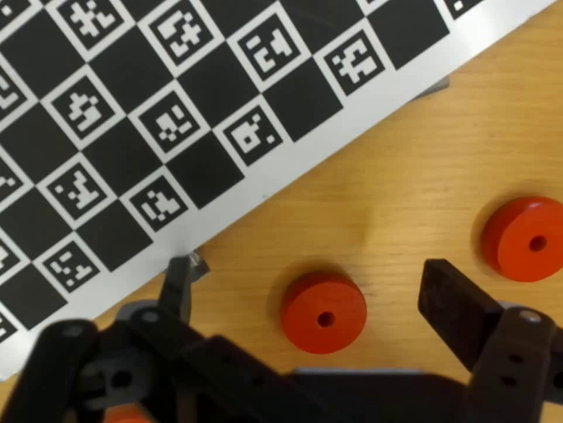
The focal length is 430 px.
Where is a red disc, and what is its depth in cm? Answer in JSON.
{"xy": [531, 232], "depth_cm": 17.7}
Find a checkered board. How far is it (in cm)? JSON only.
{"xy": [142, 110], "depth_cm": 14.2}
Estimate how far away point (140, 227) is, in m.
0.152
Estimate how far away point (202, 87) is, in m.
0.140
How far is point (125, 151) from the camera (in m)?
0.145
